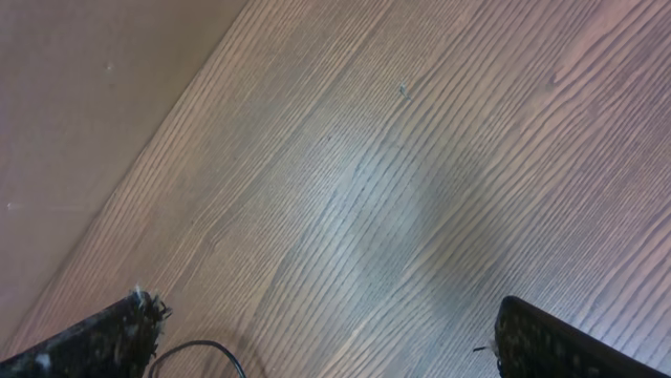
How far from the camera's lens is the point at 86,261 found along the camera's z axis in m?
0.48

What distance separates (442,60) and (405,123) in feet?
0.28

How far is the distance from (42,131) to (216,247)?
0.736 feet

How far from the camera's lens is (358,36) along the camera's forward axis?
0.43 m

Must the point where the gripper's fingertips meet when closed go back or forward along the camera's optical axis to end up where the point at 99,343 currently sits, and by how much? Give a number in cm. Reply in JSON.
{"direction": "back", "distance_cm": 2.3}

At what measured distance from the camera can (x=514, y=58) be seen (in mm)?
386

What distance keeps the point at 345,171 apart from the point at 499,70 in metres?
0.21

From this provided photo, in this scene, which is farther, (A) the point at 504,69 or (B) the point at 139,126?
(B) the point at 139,126

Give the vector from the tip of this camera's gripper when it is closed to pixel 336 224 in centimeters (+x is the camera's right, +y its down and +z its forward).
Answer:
(0.5, 0.9, 31.9)

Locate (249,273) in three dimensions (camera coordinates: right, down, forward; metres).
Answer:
(-0.106, 0.109, 0.431)

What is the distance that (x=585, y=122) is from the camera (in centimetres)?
36.6

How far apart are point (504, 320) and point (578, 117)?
1.221ft

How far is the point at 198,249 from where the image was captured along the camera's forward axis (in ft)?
1.47

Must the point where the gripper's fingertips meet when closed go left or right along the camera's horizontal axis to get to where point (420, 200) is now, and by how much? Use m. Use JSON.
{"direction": "right", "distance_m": 0.103}

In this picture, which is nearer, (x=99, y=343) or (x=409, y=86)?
(x=99, y=343)

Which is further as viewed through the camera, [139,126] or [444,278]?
[139,126]

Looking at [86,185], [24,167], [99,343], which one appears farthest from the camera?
[86,185]

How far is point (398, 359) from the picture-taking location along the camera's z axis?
386 mm

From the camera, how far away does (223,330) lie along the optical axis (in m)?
0.43

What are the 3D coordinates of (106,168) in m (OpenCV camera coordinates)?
(-0.303, -0.026, 0.452)

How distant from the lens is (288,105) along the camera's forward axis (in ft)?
1.44

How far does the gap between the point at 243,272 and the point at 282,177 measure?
0.13m

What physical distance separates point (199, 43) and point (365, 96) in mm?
232

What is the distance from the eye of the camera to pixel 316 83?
0.43 metres

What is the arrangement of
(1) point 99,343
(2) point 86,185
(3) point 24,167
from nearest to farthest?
1. (1) point 99,343
2. (3) point 24,167
3. (2) point 86,185

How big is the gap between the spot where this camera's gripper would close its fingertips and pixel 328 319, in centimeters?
33.4

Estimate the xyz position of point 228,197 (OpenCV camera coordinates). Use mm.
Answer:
(-137, 13, 445)
